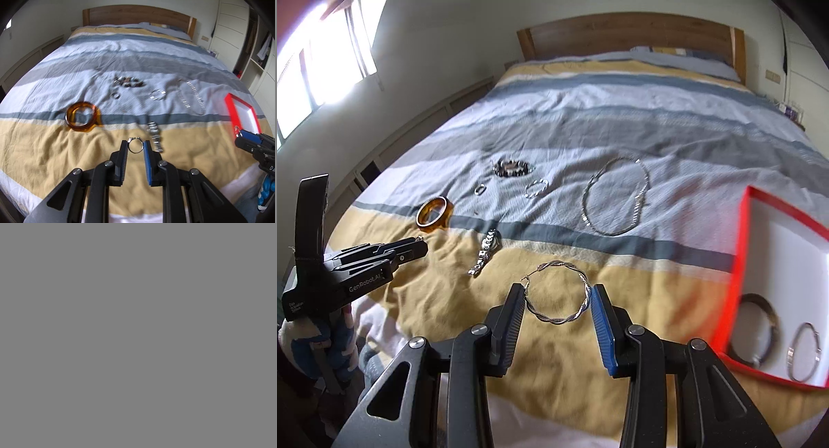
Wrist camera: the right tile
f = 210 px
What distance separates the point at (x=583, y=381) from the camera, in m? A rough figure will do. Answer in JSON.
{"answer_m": 0.14}
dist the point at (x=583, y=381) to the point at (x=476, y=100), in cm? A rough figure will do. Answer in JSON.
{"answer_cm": 218}
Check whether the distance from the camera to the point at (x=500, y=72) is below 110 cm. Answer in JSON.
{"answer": false}
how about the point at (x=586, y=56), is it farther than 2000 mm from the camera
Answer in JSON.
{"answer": false}
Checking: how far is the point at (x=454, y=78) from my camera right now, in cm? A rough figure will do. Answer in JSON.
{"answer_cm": 129}
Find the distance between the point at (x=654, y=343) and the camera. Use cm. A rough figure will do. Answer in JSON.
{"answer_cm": 7}
